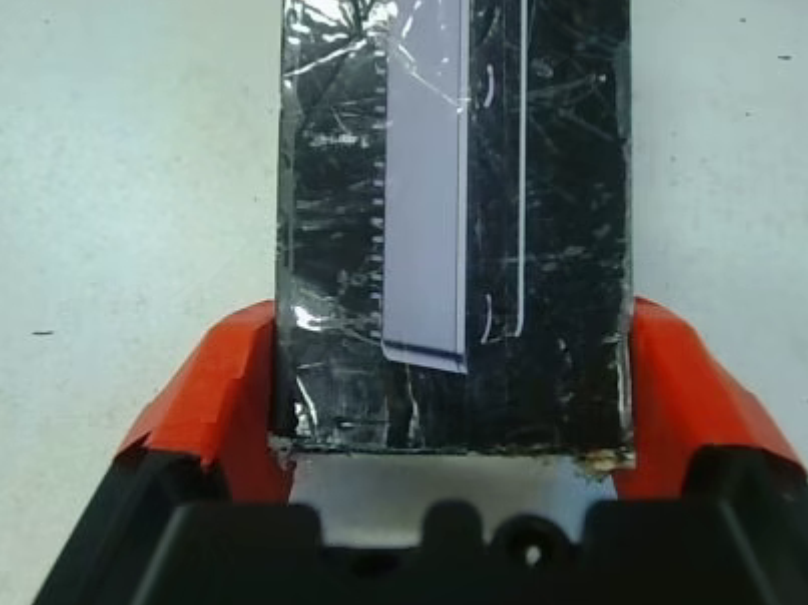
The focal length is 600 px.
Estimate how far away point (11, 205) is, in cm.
14.0
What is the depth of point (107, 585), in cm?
6.6
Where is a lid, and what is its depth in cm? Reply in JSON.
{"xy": [450, 125], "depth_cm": 10.5}
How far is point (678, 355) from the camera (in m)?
0.098
